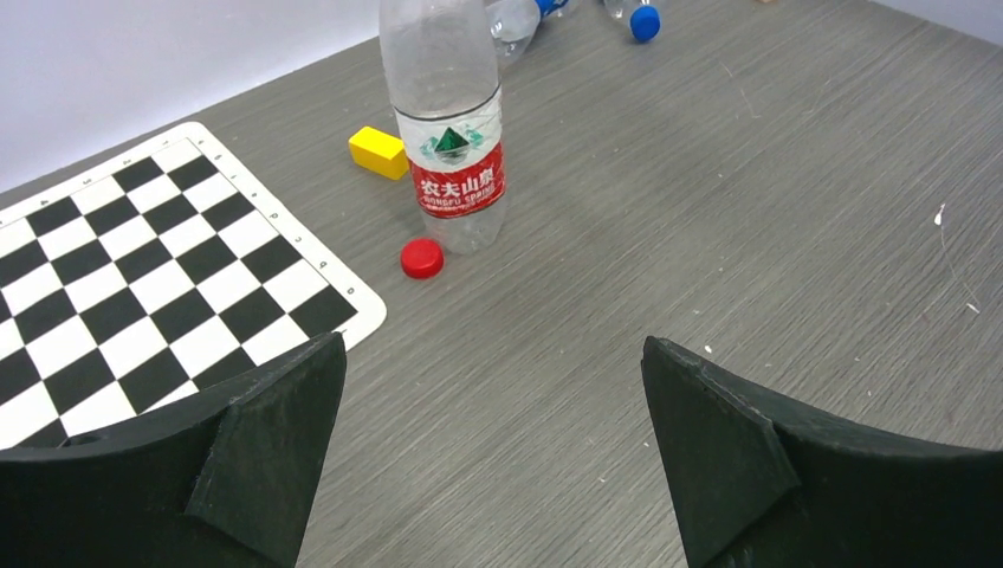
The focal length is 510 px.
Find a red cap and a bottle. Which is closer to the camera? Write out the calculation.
Red cap: at (422, 259), depth ~ 37.9 cm
Bottle: at (437, 44), depth ~ 26.7 cm
Comparison: 26.7 < 37.9
Answer: bottle
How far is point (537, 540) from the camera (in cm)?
27.3
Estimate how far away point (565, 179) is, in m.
0.44
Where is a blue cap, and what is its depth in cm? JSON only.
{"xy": [649, 24], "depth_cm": 54.2}
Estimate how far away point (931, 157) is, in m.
0.43
